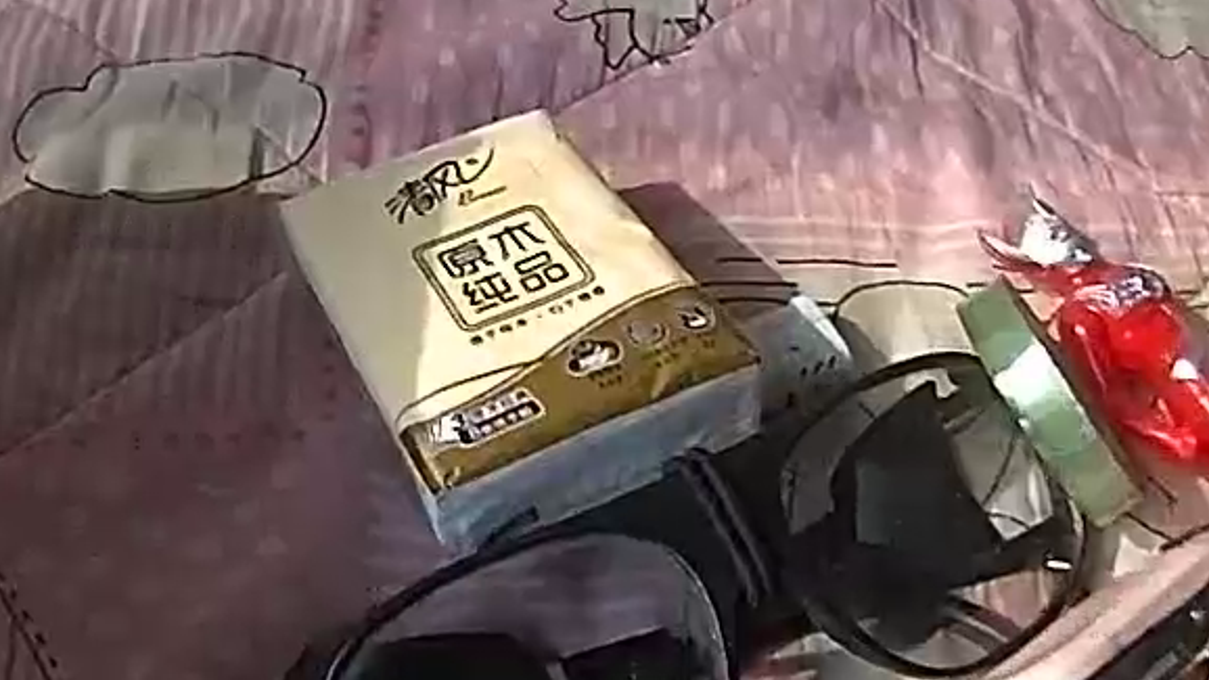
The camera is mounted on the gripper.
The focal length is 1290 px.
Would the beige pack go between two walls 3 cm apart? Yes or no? No
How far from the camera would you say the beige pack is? 19.0 cm
